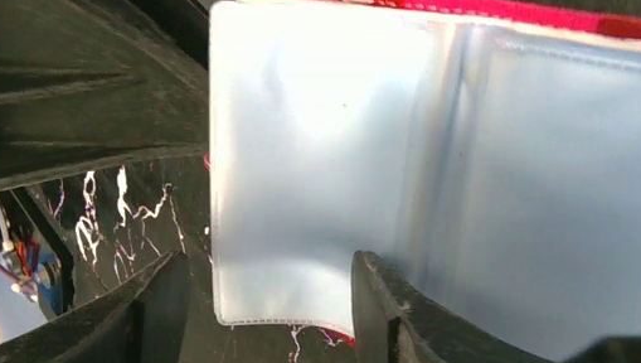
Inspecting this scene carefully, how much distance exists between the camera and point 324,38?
124mm

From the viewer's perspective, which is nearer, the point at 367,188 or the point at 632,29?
the point at 632,29

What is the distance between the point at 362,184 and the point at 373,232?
1.4 centimetres

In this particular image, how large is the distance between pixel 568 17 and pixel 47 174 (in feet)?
0.402

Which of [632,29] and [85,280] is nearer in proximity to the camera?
[632,29]

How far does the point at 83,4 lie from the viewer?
0.364ft

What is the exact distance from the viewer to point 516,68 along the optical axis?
0.362 feet

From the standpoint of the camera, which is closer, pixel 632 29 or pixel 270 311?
pixel 632 29

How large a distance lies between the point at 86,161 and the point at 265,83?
0.051 m

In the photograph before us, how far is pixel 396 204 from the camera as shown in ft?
0.450

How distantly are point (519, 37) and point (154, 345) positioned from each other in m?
0.094

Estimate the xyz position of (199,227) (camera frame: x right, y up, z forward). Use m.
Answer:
(-0.051, -0.019, 0.227)

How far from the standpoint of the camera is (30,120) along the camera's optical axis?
13.1cm

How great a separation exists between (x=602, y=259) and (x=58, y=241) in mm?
356

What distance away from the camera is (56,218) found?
357mm

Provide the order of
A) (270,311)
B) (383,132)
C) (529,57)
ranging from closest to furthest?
(529,57) < (383,132) < (270,311)

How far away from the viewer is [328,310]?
0.159 m

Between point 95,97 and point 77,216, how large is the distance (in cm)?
21.9

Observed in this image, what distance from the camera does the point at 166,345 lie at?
0.116 m

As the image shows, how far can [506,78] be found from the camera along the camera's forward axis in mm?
112

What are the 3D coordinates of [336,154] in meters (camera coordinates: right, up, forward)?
(0.004, 0.007, 0.135)

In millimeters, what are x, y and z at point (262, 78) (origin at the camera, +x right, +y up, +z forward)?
(-14, 24, 127)

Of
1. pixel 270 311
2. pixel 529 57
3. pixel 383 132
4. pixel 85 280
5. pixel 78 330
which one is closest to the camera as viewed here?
pixel 78 330
